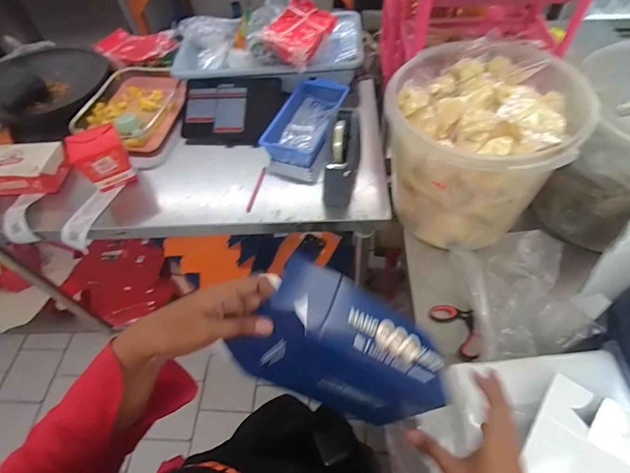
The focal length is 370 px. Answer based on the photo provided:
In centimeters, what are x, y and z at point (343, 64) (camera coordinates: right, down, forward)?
(7.2, -43.3, 93.5)

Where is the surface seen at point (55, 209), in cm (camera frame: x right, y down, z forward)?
(-58.0, -6.1, 82.8)

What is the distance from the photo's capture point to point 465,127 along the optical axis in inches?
22.47

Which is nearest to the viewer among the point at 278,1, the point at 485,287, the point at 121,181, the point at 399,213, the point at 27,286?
the point at 485,287

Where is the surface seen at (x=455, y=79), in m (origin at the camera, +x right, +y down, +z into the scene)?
(0.232, -0.258, 0.610)

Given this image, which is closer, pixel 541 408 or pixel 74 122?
pixel 541 408

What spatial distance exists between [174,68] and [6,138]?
46.1cm

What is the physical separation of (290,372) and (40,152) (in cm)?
80.5

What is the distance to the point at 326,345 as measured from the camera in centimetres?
34.1

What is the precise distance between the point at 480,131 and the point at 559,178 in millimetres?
224

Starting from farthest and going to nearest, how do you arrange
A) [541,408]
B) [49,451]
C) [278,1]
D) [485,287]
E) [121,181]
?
[278,1], [121,181], [485,287], [541,408], [49,451]

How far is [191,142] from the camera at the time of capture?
90.8cm

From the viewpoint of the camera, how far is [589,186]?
60.6 cm

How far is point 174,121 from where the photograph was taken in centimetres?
94.2

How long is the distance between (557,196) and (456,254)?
20.9 centimetres

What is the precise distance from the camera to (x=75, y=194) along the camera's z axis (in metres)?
0.836

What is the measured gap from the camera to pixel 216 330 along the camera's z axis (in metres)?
0.339

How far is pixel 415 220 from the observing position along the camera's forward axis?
698mm

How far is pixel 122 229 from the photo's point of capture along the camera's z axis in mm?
788

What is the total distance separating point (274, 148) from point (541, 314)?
2.074ft

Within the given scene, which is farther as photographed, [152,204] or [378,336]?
[152,204]

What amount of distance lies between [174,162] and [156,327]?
643 mm

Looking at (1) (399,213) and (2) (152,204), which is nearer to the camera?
(1) (399,213)
